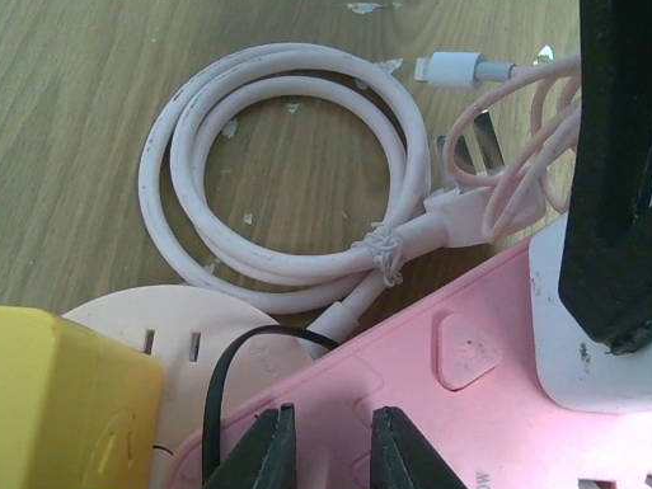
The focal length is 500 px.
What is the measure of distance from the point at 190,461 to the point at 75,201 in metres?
0.122

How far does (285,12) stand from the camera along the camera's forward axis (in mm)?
213

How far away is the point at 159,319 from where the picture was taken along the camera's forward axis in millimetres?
136

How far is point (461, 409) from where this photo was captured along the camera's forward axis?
0.102 meters

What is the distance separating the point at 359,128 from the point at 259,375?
0.349ft

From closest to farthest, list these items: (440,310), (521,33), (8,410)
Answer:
(8,410)
(440,310)
(521,33)

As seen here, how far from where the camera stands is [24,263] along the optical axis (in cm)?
17.1

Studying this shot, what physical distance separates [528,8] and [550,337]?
6.91 inches

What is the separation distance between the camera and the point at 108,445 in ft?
0.317

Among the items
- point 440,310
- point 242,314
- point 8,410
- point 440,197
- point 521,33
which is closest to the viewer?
point 8,410

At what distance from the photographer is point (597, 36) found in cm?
7.5

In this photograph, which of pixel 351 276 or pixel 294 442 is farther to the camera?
pixel 351 276

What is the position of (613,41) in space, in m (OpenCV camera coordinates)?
(0.042, -0.030, 0.073)

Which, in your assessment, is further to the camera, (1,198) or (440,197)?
(1,198)

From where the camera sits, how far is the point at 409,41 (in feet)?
0.687

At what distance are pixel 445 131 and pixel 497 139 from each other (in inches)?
0.79

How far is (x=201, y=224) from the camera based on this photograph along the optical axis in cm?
16.4

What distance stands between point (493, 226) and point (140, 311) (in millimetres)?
103

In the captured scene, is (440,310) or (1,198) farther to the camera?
(1,198)

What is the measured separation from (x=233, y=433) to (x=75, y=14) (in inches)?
7.68

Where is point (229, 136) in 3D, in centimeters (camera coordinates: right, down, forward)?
(-3.7, -4.1, 19.1)

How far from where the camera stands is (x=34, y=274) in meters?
0.170

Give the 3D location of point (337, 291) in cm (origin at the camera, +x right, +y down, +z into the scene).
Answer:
(0.4, 1.5, 16.1)
